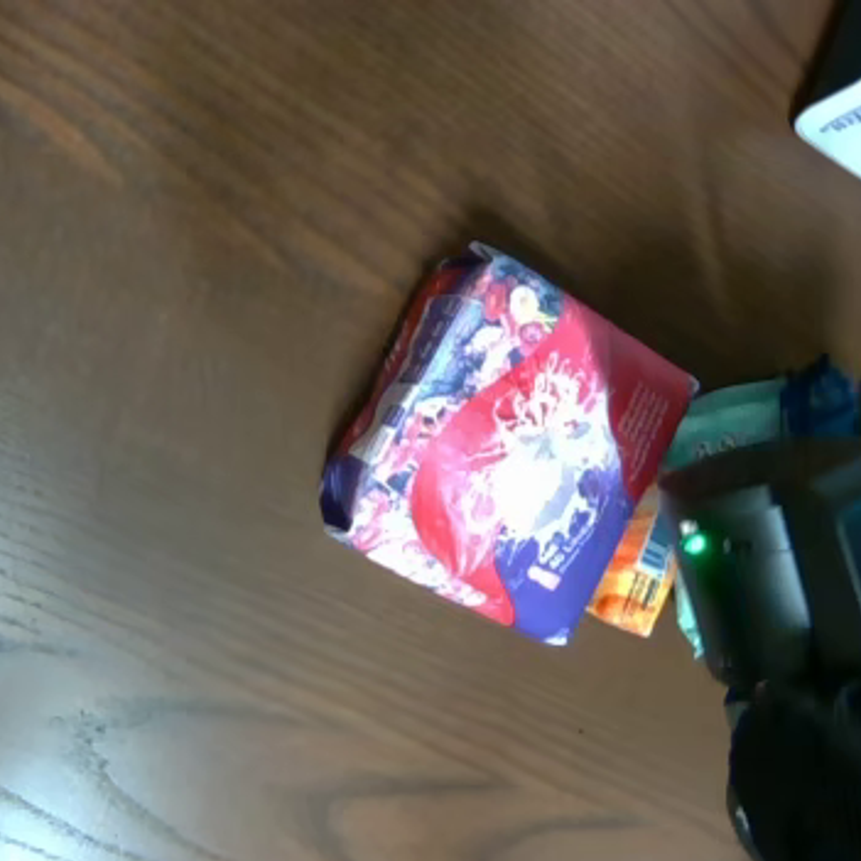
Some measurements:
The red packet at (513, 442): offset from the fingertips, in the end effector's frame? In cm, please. The fingertips will meet the red packet at (513, 442) after a gripper-frame move of 6.5 cm right, 6.4 cm down and 20.8 cm forward.
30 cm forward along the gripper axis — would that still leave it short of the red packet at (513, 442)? Nope.
